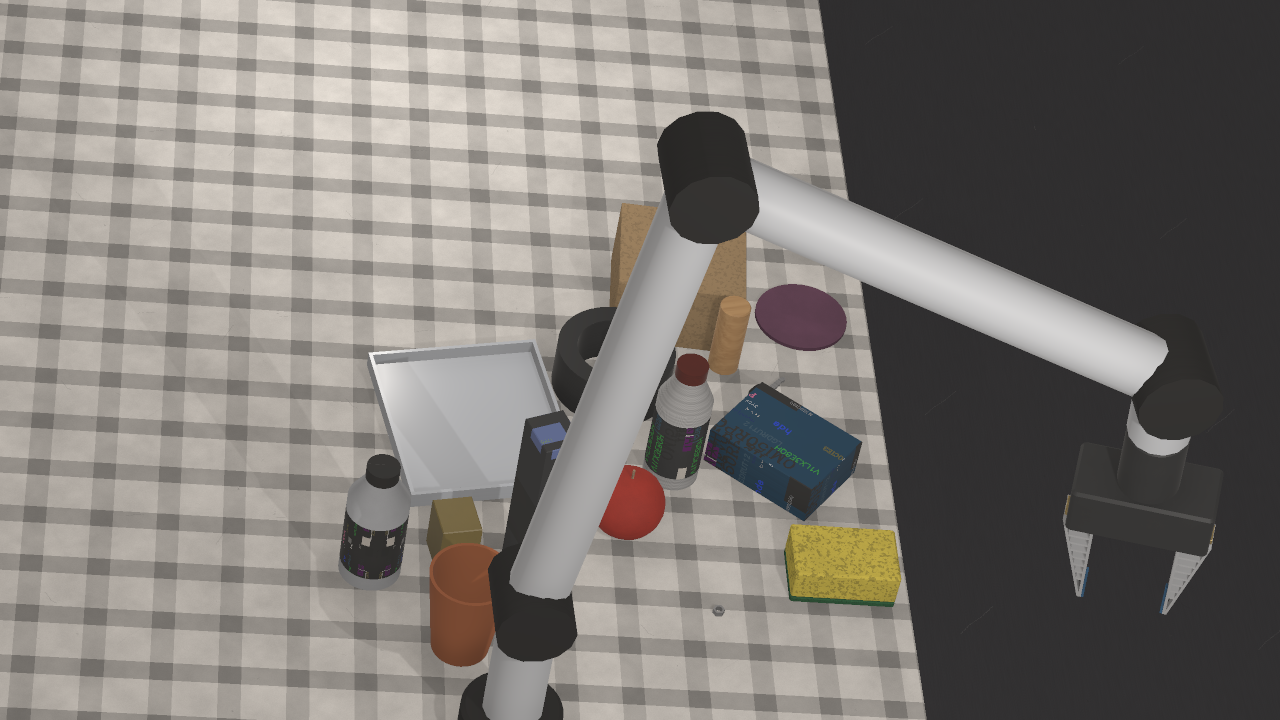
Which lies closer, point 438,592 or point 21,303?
point 438,592

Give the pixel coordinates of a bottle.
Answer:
(375,526)

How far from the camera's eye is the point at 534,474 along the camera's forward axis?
126.18 inches

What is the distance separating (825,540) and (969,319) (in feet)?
1.871

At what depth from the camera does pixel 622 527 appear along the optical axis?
3.332 metres

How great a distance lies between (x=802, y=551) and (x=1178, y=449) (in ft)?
1.634

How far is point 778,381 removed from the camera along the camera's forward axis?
11.637 ft

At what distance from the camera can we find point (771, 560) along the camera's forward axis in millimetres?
3378

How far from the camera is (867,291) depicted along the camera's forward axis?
4.734 metres

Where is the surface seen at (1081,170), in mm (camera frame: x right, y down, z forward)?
(600, -257, 4975)

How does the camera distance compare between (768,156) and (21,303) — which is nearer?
(21,303)

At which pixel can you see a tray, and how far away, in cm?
(460, 414), 345.0 cm

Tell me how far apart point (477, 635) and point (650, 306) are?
0.500m

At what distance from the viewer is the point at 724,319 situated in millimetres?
3499

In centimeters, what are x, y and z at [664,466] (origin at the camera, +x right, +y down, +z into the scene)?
(2.3, 9.9, 340.4)

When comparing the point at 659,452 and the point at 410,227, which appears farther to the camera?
the point at 410,227

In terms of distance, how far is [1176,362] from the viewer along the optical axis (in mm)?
2867

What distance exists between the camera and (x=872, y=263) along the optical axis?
278.2cm

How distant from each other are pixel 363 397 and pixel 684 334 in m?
0.326
